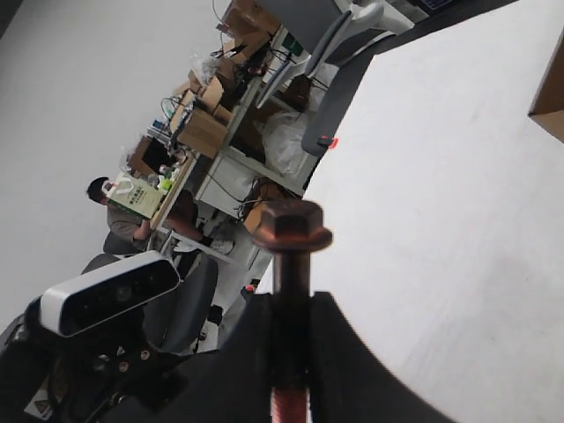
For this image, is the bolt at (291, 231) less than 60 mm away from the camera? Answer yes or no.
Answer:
No
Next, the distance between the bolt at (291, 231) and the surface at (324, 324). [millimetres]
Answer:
22 mm
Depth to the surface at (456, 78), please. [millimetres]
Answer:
492 mm
